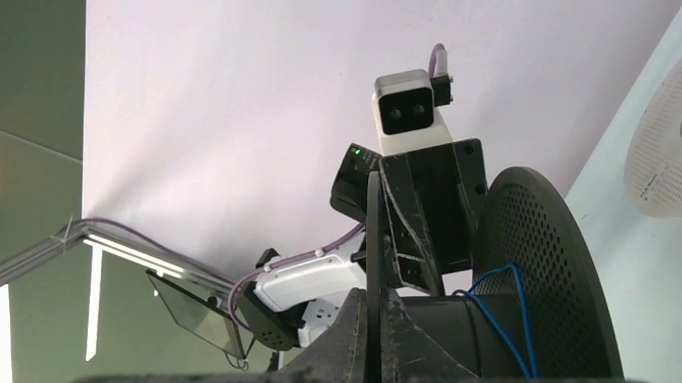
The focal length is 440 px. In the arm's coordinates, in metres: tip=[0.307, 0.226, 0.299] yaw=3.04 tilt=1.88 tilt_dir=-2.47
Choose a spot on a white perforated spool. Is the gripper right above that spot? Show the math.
White perforated spool: at (681, 171)
Going straight down, the gripper lands: right of the image
Gap right in the image: about 0.169 m (as if seen from straight overhead; perspective puts the point's pixel left of the landing spot)
Gap up in the image: about 0.221 m
Image right, in the arm's axes = (cos(yaw), sin(yaw)) = (cos(3.04), sin(3.04)) = (-0.995, 0.101)
Image up, in the arm's axes = (-sin(yaw), cos(yaw)) = (-0.101, -0.995)
Move = gap right * image right + gap up * image up = 0.169 * (-0.995, 0.101) + 0.221 * (-0.101, -0.995) = (-0.190, -0.203) m
New position = tip + move = (0.307, 0.226) + (-0.190, -0.203) = (0.117, 0.023) m
Distance to move = sqrt((-0.190)^2 + (-0.203)^2) = 0.278 m
Lined up (within 0.02 m)? 0.278 >= 0.02, so no
